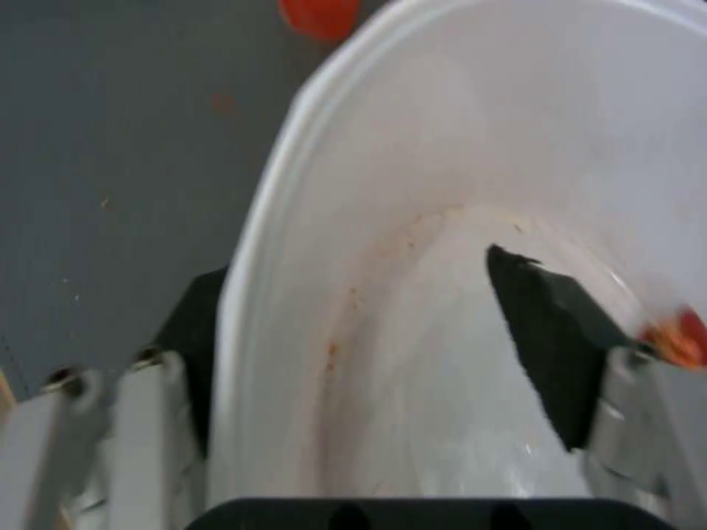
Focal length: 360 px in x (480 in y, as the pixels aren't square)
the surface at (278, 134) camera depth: 20 centimetres.
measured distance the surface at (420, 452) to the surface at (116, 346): 14 centimetres.
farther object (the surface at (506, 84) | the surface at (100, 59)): The surface at (100, 59).
